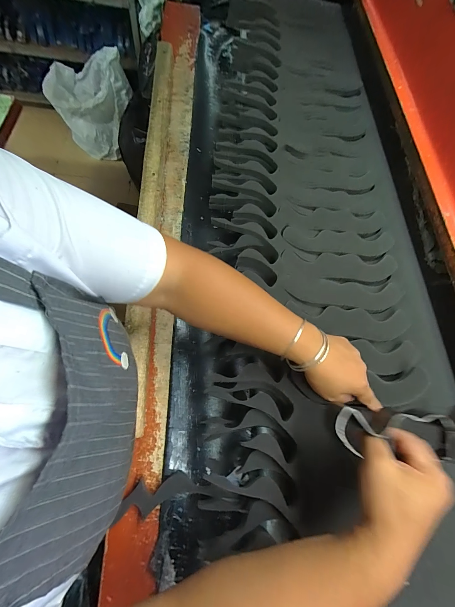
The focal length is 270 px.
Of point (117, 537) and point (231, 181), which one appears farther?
point (231, 181)

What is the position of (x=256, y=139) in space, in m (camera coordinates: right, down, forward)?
(0.063, -0.359, 0.584)

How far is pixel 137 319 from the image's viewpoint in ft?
1.45

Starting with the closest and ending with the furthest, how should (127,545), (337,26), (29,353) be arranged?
(29,353) → (127,545) → (337,26)

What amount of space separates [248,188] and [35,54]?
65.41 inches

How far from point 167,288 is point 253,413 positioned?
0.22 meters

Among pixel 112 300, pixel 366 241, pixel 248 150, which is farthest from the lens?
pixel 248 150

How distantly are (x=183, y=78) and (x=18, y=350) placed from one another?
0.82m

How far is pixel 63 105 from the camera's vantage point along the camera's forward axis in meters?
1.38

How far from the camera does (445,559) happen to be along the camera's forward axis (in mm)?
346

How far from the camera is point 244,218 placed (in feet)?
1.68

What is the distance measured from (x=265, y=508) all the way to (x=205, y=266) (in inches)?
12.49

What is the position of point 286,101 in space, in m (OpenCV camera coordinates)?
(0.140, -0.480, 0.633)

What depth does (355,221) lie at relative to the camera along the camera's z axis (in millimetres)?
517

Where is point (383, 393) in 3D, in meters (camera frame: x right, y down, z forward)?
(0.232, 0.134, 0.396)

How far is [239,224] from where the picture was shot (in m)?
0.51

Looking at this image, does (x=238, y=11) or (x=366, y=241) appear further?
(x=238, y=11)

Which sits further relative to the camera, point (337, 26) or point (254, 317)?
point (337, 26)

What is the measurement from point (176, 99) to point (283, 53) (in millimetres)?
291

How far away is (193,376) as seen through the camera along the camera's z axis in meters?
0.46

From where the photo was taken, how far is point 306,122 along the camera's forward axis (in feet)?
2.00

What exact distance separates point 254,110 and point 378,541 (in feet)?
2.51

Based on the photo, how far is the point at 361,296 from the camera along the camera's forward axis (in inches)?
18.11
